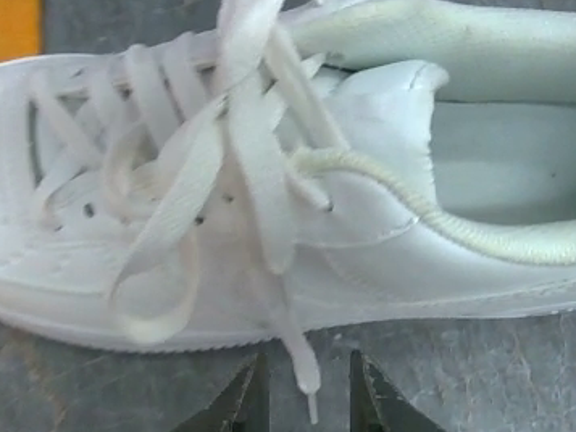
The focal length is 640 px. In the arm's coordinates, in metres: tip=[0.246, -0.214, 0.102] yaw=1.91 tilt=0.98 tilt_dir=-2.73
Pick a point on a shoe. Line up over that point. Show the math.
Shoe: at (373, 152)
Spot straight below the gripper: (341, 362)
Offset right in the picture: about 0.017 m
Offset up in the picture: about 0.048 m
Picture right, in the arm's axes = (cos(yaw), sin(yaw)) = (cos(1.91), sin(1.91)) = (-0.333, 0.943)
Picture up, in the arm's axes = (-sin(yaw), cos(yaw)) = (-0.943, -0.333)
Move = offset right * picture right + offset up * picture up = 0.017 * (-0.333, 0.943) + 0.048 * (-0.943, -0.333) = (-0.051, 0.000) m
New position = tip + move = (0.246, -0.214) + (-0.051, 0.000) = (0.195, -0.214) m
Distance to move = sqrt((-0.051)^2 + 0.000^2) = 0.051 m
Lined up already (within 0.02 m)? 0.051 >= 0.02, so no
